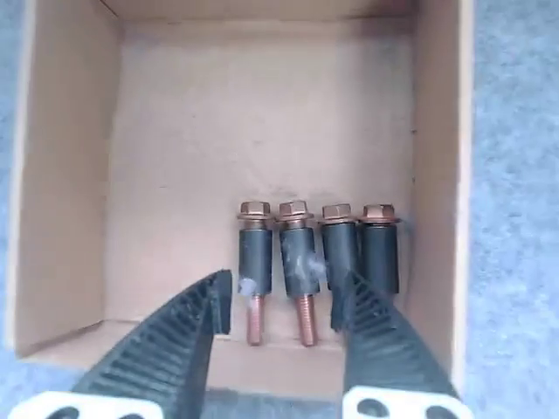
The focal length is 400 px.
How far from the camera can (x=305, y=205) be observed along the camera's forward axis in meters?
0.205

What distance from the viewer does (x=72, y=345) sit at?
0.195 metres

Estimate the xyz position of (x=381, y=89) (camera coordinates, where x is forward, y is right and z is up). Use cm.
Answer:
(21.9, 6.0, 6.2)

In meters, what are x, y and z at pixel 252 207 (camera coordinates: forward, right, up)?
(0.212, -0.011, -0.003)

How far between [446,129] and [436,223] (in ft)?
0.126

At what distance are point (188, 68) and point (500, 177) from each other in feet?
0.604

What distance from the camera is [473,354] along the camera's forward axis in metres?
0.204

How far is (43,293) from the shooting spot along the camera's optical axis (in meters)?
0.185

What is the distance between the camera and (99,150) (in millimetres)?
225

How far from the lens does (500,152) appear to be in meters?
0.208

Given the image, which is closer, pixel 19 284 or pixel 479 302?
pixel 19 284

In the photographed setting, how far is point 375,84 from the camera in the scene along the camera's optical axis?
22.0 centimetres

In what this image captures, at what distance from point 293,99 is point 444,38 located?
8.6cm

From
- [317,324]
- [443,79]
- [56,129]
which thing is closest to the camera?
[443,79]

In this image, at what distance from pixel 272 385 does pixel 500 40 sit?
0.208m

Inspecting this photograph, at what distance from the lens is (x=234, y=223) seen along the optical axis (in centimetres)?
22.8

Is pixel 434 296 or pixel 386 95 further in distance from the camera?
pixel 386 95

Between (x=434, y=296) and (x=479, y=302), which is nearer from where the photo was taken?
(x=434, y=296)

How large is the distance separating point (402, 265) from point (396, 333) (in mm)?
116

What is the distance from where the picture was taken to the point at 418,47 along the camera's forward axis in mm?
203

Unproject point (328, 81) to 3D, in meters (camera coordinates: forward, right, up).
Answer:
(0.224, 0.031, 0.068)

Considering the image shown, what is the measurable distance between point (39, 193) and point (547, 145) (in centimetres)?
24.9

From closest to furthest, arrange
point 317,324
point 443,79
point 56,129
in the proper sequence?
point 443,79 → point 56,129 → point 317,324
